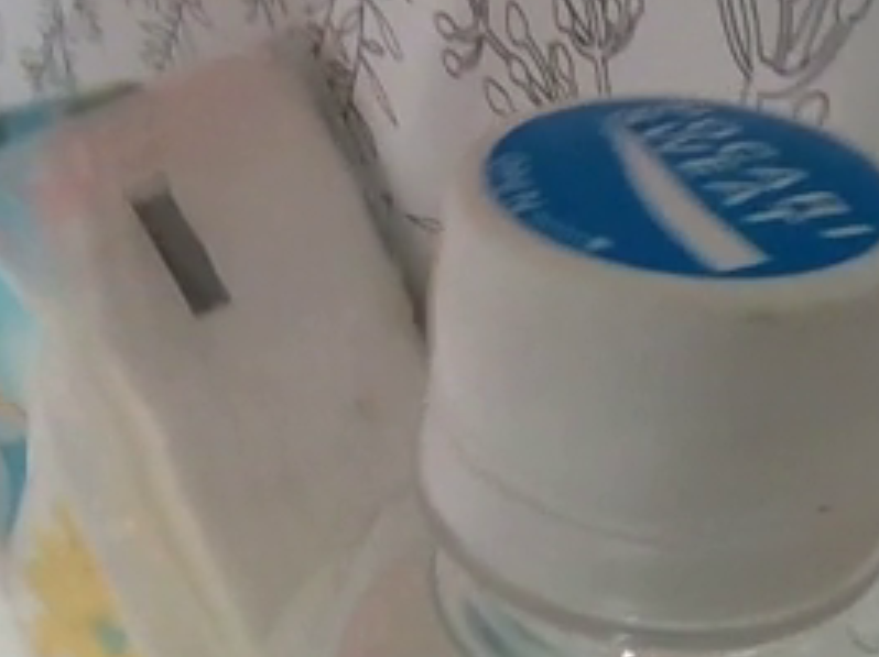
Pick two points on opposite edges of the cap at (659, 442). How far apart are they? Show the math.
True size ≈ 3.8 cm
Edge pixels: (637, 626), (702, 105)
Apparent size = √((702 − 637)² + (626 − 105)²) = 525 px
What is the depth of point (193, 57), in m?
0.188
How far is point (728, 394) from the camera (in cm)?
7.9
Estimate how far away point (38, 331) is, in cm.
13.6
